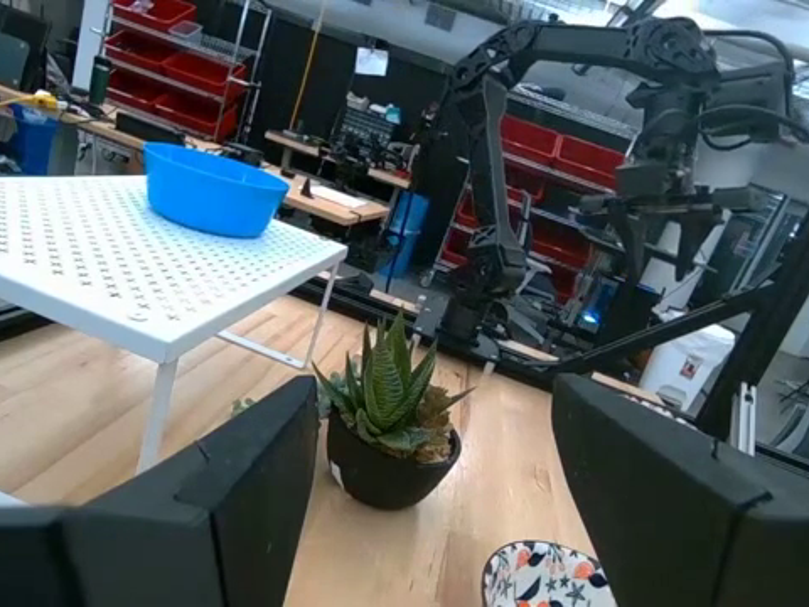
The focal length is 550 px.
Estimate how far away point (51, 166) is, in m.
2.589
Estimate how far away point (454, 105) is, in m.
0.755
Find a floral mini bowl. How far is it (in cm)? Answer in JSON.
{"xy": [541, 574], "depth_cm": 32.5}
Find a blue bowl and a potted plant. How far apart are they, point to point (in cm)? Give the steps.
Blue bowl: pixel (211, 193), depth ~ 41.2 cm
Potted plant: pixel (391, 435), depth ~ 36.0 cm
Offset across the image ~ 21.9 cm
Depth offset = 41.2 - 36.0 = 5.2 cm
Straight-line distance = sqrt(offset across the image**2 + depth offset**2) = sqrt(21.9**2 + 5.2**2) = 22.5 cm
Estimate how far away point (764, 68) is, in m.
0.541
